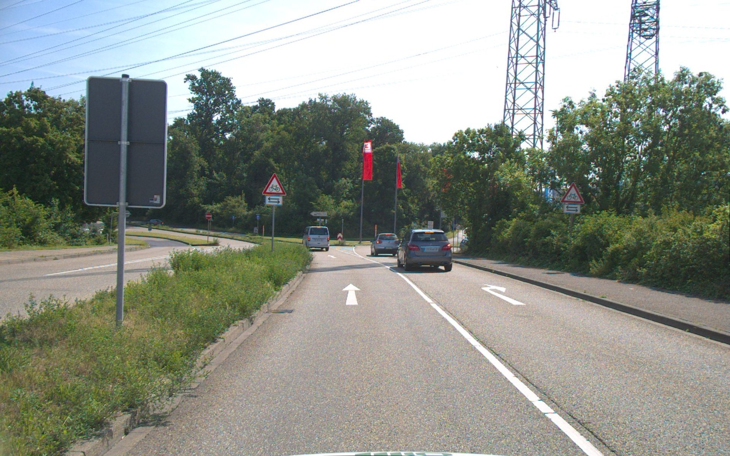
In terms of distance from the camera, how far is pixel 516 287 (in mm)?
17204

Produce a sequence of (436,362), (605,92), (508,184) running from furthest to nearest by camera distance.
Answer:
(508,184), (605,92), (436,362)

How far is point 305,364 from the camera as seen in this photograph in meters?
7.40

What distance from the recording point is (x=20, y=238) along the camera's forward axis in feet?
115

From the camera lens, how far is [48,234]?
39002 millimetres

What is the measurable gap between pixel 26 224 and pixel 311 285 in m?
24.6

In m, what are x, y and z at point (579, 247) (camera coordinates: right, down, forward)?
(7.37, 0.76, 21.68)

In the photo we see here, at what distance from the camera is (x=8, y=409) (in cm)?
439

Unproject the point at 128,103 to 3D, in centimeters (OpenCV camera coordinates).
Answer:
(-262, -124, 665)

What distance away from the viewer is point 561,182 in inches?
1206

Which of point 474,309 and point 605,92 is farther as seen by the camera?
point 605,92

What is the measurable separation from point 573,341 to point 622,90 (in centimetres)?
2022

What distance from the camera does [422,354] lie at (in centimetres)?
809

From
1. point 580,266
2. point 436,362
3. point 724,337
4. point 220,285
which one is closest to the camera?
point 436,362

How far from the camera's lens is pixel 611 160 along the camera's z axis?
25476 millimetres

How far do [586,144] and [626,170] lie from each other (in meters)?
2.41

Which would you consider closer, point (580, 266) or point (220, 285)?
point (220, 285)

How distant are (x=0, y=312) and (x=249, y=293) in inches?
152

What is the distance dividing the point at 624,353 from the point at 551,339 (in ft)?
3.99

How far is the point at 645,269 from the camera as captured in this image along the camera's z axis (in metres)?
17.8

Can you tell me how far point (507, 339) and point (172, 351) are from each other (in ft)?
15.8

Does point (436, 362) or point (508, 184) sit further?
point (508, 184)

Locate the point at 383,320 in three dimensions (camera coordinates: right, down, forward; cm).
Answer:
(22, 166, 1106)
